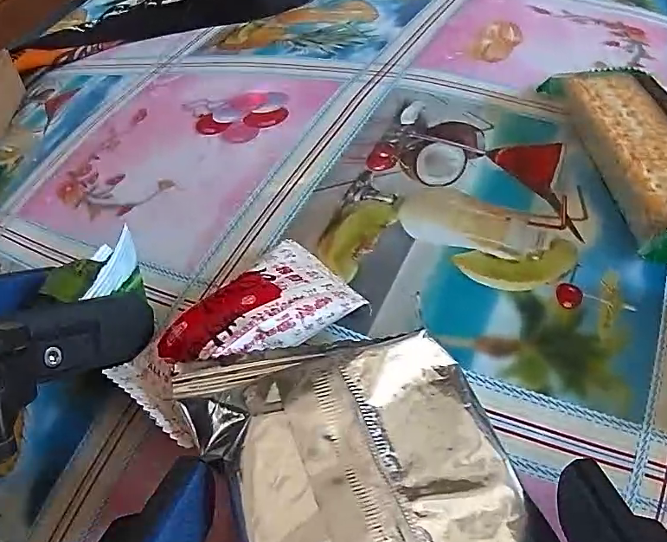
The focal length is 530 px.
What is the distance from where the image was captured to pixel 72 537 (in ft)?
0.41

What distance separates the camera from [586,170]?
0.18 meters

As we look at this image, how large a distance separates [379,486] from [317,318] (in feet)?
0.18

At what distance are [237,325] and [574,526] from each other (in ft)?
0.31

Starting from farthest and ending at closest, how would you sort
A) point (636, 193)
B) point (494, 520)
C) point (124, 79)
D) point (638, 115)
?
point (124, 79) → point (638, 115) → point (636, 193) → point (494, 520)

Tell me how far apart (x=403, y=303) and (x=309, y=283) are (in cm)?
2.9

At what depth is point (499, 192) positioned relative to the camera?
181 millimetres

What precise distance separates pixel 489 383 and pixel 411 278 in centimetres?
4.3

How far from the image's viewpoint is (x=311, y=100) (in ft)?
0.78

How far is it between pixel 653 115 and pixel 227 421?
18.2 centimetres

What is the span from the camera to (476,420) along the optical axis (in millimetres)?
109

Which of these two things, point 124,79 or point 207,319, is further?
point 124,79

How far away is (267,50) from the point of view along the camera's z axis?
28.6cm

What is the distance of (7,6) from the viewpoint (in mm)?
952

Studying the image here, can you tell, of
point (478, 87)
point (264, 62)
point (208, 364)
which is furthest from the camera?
point (264, 62)

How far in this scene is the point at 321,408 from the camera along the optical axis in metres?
0.11

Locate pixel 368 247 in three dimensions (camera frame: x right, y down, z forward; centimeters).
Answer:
(1.1, -0.8, 17.4)

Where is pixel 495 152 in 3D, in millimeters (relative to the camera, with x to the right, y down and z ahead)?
(61, -46, 195)

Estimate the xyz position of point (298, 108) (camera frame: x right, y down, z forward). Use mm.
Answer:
(-17, -74, 235)

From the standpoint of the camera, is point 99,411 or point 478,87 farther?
point 478,87

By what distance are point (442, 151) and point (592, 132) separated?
5.9 centimetres

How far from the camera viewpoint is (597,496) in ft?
0.27

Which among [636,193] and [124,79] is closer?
[636,193]
